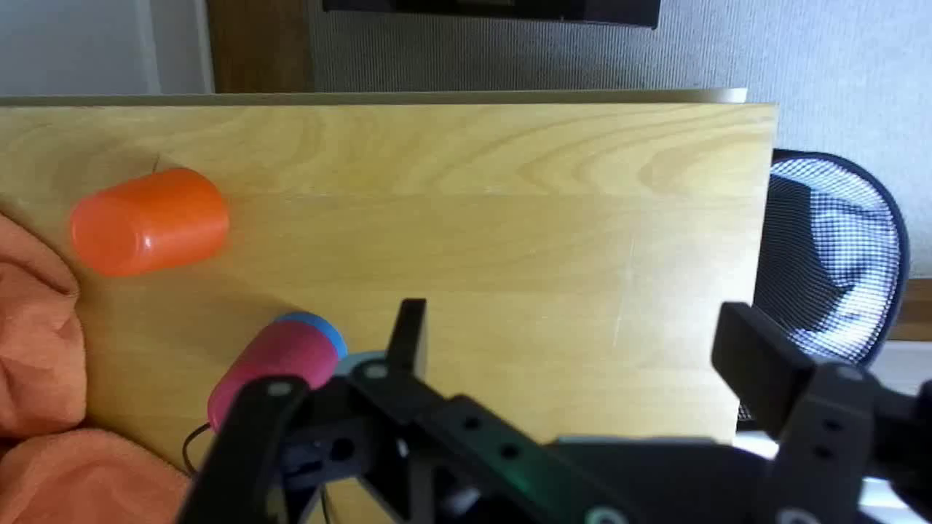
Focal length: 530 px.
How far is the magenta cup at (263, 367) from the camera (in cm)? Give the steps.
True size ≈ 10.9 cm
Opposite edges: (211, 391), (339, 333)
Size in pixels = √((339 − 211)² + (391 − 333)²) = 141 px
Depth = focal length × true size / size in pixels = 530 × 10.9 / 141 = 41.0 cm
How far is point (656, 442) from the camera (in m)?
0.096
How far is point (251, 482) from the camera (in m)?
0.083
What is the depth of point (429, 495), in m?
0.099
